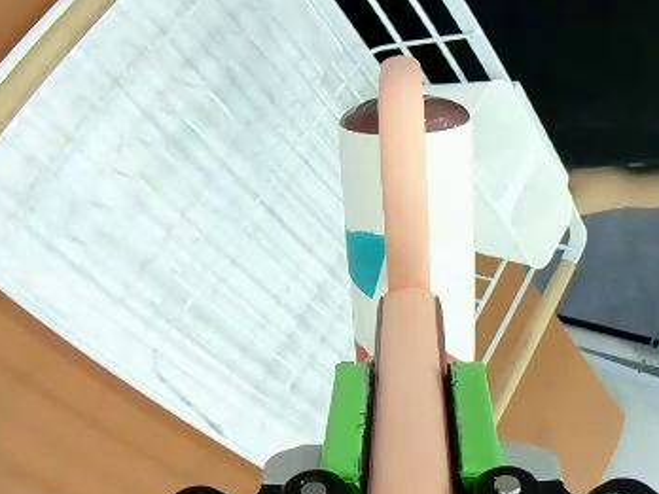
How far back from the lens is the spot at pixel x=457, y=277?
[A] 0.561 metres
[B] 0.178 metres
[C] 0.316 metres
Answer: B
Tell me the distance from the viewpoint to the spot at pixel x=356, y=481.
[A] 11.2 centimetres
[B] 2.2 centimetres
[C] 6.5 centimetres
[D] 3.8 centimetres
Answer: A
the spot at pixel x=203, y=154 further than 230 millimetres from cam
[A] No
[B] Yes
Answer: B
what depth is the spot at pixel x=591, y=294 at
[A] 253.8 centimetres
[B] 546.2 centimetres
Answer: A
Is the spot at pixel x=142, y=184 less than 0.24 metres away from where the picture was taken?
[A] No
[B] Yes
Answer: A
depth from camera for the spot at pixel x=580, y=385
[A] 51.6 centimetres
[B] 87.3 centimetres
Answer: B
